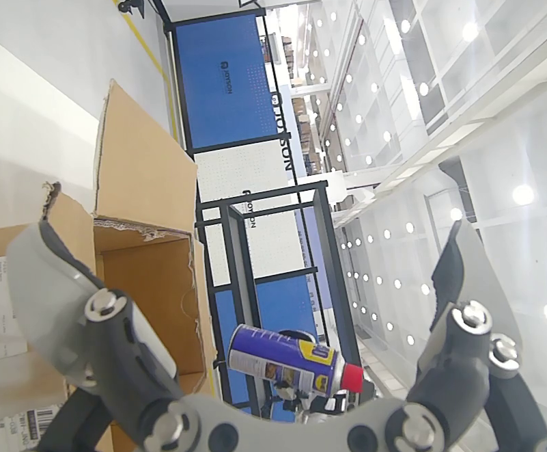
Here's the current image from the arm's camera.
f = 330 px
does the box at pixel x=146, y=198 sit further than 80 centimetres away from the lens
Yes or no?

no

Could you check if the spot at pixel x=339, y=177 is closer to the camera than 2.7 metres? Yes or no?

no

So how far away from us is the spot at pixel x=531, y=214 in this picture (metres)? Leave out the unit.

3.983

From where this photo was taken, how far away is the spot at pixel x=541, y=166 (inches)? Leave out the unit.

151.9

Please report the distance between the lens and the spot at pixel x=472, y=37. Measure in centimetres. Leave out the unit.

400.6

